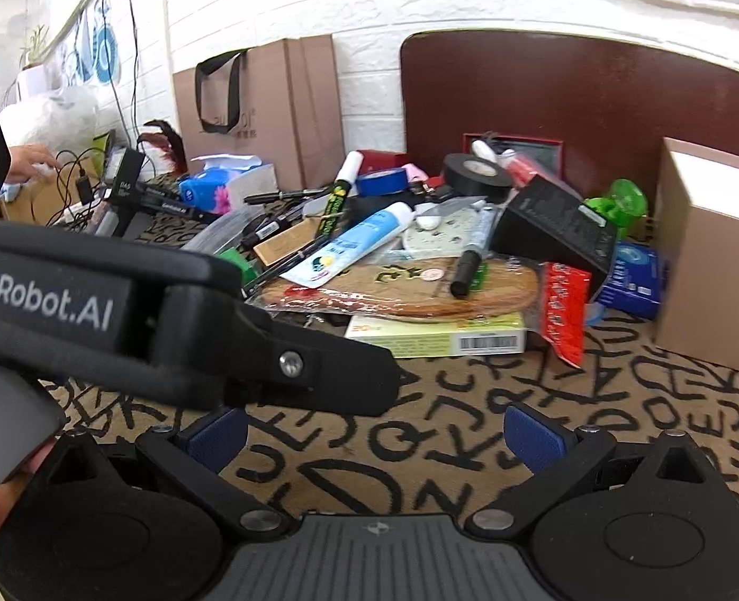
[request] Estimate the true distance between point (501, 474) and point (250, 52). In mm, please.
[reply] 639 mm.
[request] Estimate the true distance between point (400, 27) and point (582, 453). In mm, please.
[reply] 608 mm.
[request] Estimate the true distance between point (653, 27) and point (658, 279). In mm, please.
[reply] 336 mm.
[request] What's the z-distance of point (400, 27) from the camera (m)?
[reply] 0.491 m.
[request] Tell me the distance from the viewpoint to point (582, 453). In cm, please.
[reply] 7.4 cm.
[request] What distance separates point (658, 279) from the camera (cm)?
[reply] 28.6 cm.
